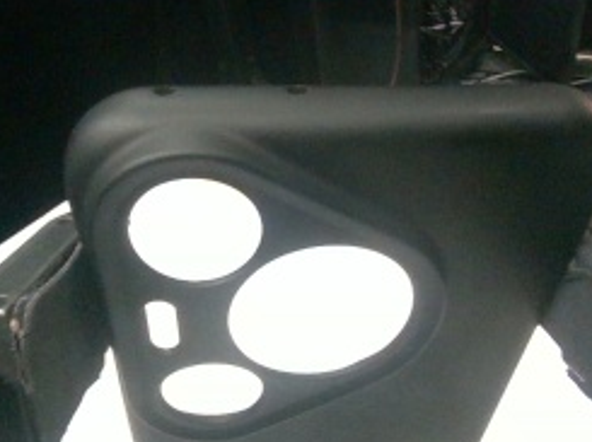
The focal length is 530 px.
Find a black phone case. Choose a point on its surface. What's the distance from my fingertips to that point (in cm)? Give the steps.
Where the fingertips would meet: at (316, 244), depth ≈ 11.2 cm
Black phone case: at (332, 315), depth ≈ 8.0 cm
Forward = object depth − fingertip depth = 8.0 − 11.2 = -3.2 cm
Right of the fingertips ≈ 0.0 cm
Down from the fingertips ≈ 0.9 cm
Straight-line distance = √(forward² + right² + down²) = √((-3.2)² + 0.0² + 0.9²) = 3.3 cm
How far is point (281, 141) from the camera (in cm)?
6.8
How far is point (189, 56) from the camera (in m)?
1.500
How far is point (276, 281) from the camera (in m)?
0.077
